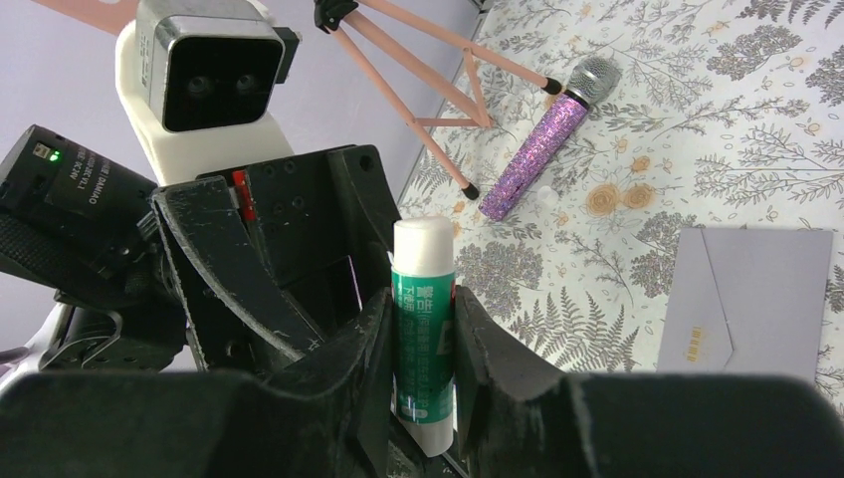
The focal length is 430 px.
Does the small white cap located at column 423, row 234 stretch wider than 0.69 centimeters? yes
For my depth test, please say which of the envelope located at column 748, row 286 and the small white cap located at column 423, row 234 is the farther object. the envelope
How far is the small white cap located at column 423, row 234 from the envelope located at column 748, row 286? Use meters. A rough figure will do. 0.38 meters
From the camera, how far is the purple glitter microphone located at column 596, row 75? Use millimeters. 508 millimeters
